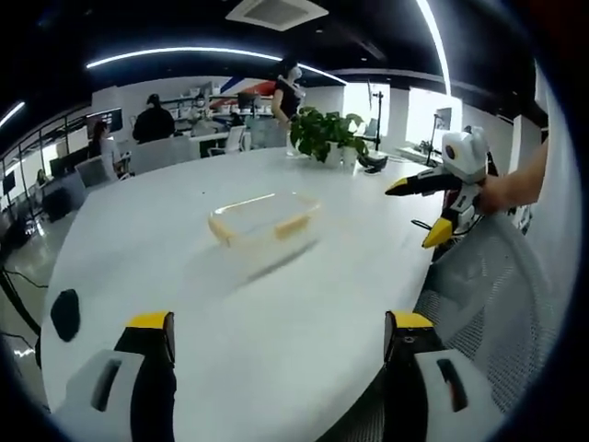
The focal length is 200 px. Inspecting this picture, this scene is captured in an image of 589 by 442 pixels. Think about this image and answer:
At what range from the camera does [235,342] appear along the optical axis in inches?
7.17

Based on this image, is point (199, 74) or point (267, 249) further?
point (199, 74)

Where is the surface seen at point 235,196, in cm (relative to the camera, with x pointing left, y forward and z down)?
(15.2, 52.6, -7.3)

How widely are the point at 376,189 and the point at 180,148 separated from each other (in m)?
1.819

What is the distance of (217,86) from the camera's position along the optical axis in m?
3.483

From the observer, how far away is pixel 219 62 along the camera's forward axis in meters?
3.017

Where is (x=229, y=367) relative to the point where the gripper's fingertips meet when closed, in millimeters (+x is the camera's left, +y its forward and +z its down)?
(60, 29, 99)

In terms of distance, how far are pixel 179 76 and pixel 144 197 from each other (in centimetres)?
427.8

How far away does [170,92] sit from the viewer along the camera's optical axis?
2992 millimetres

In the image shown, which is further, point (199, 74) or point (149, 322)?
point (199, 74)

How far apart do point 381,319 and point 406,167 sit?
110.3 cm

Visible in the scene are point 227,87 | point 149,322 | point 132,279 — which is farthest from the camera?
point 227,87

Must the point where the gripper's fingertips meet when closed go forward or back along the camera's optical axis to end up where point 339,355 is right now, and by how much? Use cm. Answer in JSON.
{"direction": "forward", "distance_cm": 4.5}

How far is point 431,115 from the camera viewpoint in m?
3.058

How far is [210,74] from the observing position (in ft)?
10.411

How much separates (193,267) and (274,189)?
13.94 inches

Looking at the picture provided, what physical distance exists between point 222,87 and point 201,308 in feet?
16.050

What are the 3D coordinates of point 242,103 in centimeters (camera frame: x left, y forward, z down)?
(91.0, 317.0, -228.5)

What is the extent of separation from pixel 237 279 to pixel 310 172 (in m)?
0.565

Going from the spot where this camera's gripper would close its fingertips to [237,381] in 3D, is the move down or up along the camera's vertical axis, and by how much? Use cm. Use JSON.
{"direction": "down", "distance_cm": 10.8}

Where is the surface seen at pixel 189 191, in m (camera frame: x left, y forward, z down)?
(0.332, 0.577, -0.104)

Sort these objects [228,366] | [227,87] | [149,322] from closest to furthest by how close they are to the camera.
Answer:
[149,322]
[228,366]
[227,87]

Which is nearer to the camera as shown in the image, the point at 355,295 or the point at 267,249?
the point at 355,295

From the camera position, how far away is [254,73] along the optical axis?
353.5cm

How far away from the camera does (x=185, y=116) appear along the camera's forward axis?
3145 millimetres

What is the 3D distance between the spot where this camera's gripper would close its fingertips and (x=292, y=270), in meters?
0.164

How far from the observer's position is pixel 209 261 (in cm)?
29.7
